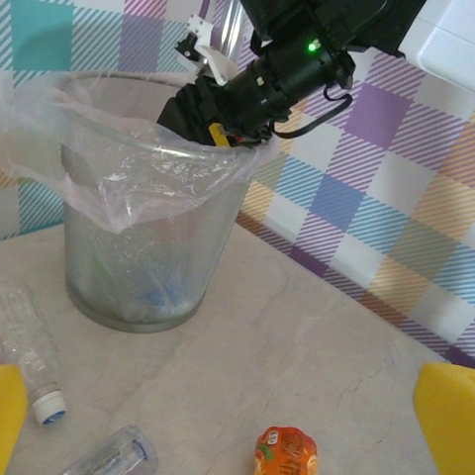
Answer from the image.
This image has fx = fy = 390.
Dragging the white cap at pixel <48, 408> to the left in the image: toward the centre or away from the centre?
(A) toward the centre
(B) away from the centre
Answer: (B) away from the centre
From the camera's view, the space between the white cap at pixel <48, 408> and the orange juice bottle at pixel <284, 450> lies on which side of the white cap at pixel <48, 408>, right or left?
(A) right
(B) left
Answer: (A) right
